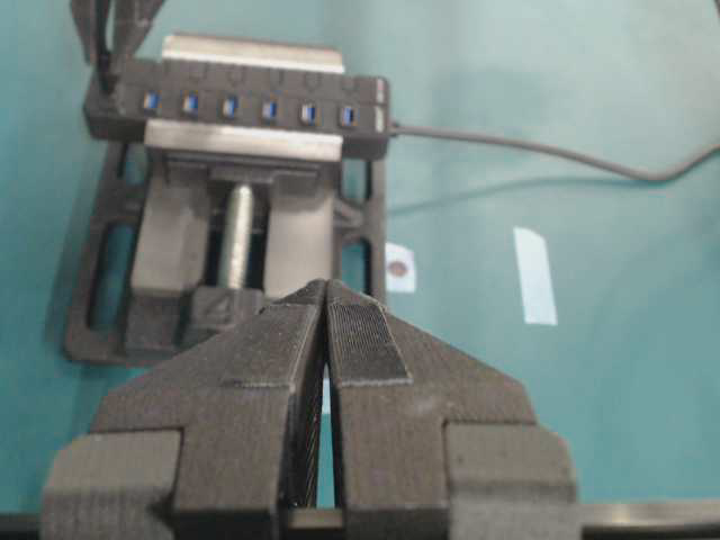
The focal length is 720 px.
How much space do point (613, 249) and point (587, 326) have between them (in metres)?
0.06

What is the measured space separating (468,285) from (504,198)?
0.07 metres

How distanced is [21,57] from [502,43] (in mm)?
309

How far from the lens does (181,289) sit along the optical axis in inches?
13.30

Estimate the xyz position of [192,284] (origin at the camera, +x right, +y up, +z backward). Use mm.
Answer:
(-73, -9, -341)

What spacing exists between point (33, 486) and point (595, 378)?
0.904 feet

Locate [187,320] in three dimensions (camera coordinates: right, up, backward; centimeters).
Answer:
(-7.1, -2.4, -32.1)

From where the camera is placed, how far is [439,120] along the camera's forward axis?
0.45 m

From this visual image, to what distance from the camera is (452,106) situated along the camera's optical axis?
453 millimetres

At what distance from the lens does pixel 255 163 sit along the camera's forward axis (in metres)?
0.35

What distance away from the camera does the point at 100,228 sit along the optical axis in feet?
1.21

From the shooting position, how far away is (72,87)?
427 mm

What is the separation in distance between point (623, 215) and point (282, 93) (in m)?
0.21

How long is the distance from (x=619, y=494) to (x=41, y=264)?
12.14 inches

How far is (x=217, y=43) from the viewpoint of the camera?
0.39m

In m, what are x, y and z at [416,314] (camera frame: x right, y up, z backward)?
(0.037, -0.026, -0.377)

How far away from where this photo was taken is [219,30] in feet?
1.52

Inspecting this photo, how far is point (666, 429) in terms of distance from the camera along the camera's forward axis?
1.183ft
